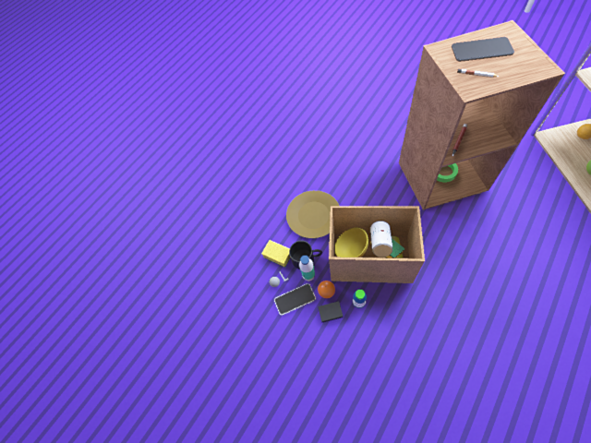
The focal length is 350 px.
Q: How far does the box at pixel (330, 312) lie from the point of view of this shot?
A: 1.27 metres
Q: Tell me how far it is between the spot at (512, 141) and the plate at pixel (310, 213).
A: 0.77 metres
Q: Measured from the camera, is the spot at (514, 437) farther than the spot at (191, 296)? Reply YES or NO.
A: NO
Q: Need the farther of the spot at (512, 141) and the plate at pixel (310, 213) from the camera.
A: the plate at pixel (310, 213)
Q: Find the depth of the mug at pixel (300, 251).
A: 1.41 metres
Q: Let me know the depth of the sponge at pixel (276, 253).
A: 1.38 metres
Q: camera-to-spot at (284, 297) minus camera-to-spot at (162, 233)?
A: -0.21 metres
